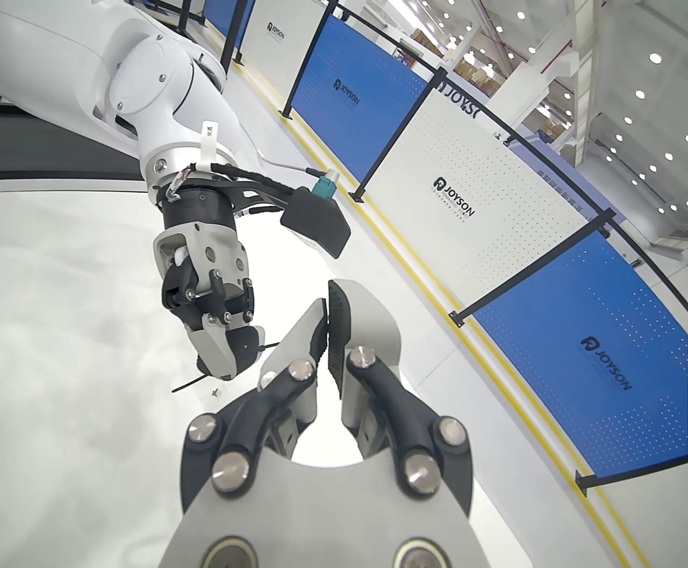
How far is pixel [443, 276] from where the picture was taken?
Approximately 183.8 cm.
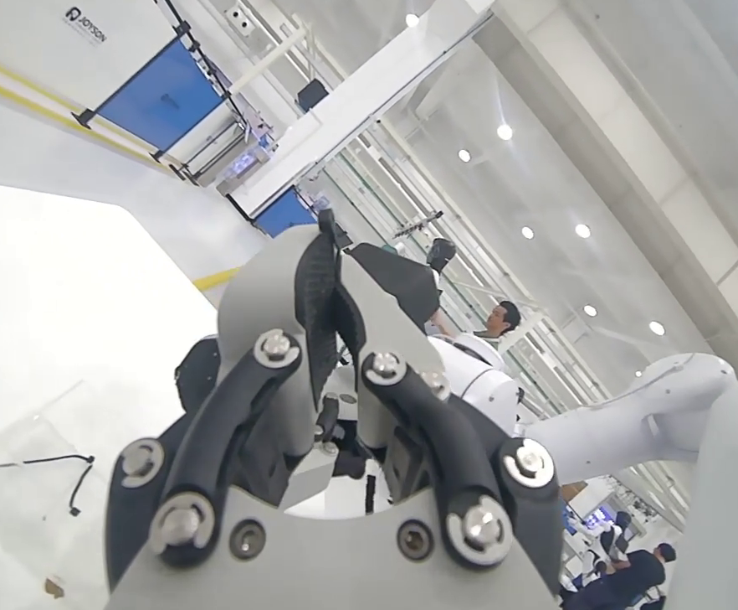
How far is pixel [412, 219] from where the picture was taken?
Approximately 614.5 cm.
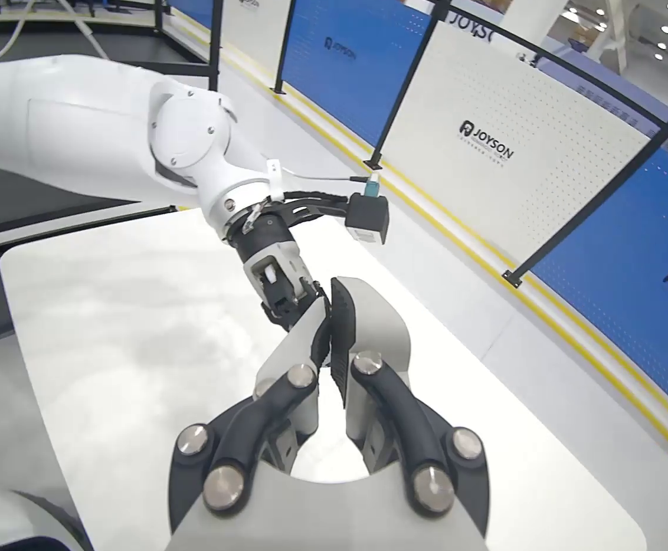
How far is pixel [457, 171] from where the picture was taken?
Approximately 174.4 cm.
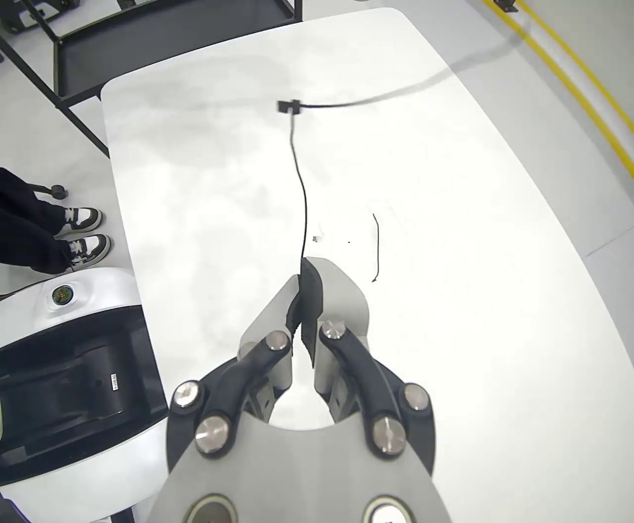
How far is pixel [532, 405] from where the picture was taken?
Approximately 27.3 cm.
